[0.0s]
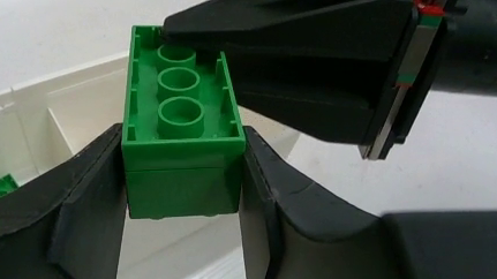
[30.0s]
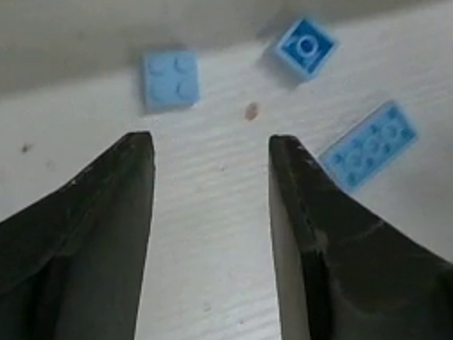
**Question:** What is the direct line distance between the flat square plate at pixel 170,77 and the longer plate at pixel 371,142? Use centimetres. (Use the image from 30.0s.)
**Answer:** ~7.0 centimeters

